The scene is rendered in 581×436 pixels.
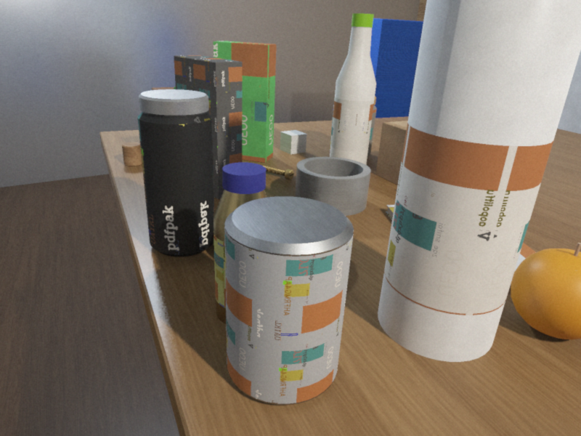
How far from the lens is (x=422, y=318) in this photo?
0.973 ft

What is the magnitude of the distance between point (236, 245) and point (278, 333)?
54 millimetres

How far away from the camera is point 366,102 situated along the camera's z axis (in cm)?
63.4

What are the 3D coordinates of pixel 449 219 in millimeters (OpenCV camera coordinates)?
(98, 1, 264)

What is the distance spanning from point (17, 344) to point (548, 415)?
5.173 feet

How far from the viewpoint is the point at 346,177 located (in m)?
0.515

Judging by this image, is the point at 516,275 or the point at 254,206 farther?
the point at 516,275

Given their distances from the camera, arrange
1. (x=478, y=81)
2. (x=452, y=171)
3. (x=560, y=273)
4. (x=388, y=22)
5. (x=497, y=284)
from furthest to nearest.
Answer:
1. (x=388, y=22)
2. (x=560, y=273)
3. (x=497, y=284)
4. (x=452, y=171)
5. (x=478, y=81)

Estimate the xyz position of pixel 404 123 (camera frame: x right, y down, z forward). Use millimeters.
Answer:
(174, -144, 655)

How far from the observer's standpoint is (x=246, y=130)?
2.313 ft

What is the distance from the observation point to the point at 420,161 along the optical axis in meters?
0.269

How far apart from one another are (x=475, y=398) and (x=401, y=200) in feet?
0.442

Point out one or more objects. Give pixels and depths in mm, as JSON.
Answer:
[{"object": "cube", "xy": [293, 142], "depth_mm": 767}, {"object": "bolt", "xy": [285, 174], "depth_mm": 638}, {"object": "jar", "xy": [177, 170], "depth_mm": 378}]

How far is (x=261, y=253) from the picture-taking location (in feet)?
0.715

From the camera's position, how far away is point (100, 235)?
7.004 feet

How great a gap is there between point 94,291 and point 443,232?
169.5cm

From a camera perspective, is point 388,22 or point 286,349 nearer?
point 286,349

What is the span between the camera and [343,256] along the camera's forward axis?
0.233 m
